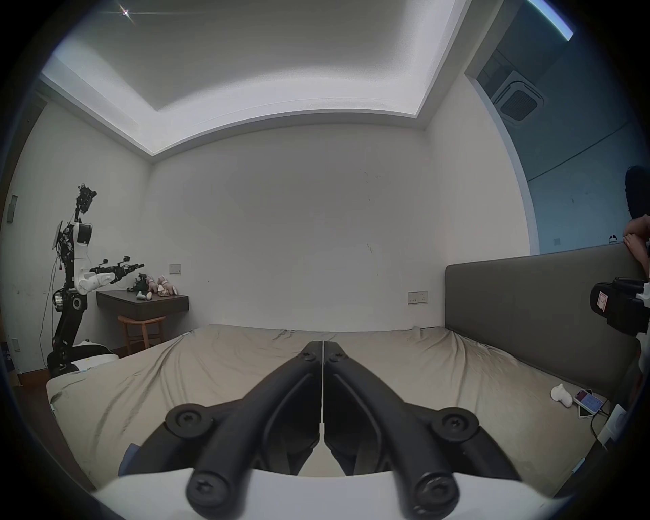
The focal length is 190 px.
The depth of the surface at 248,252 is 148 cm.
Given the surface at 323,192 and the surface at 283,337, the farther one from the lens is the surface at 323,192.
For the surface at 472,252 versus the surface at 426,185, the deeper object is the surface at 426,185.
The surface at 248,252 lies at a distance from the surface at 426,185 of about 161 cm.
